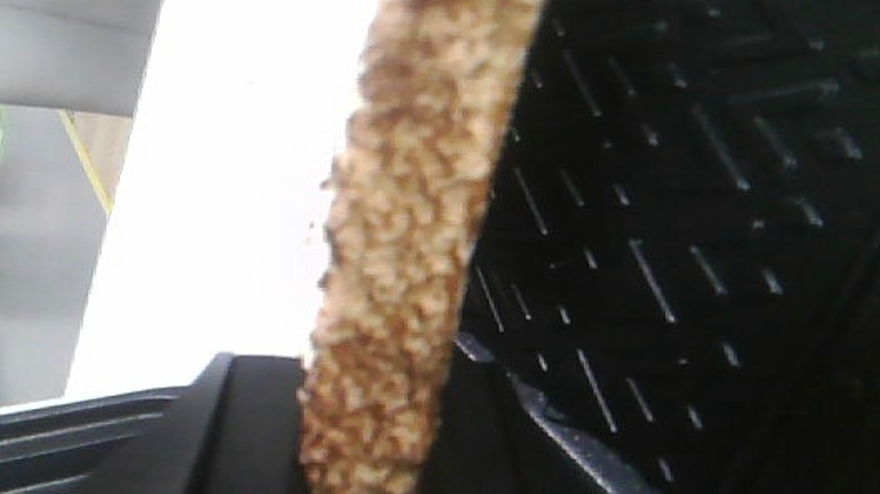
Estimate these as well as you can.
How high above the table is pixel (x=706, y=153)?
45 mm
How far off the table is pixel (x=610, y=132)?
46 mm
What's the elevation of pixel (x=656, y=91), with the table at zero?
46 mm
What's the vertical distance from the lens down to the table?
174 mm
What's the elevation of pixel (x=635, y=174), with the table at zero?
45 mm
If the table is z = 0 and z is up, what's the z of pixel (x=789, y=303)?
45 mm
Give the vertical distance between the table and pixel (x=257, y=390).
127 mm
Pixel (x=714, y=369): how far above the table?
45 mm
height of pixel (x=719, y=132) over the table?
45 mm
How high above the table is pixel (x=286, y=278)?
0 mm
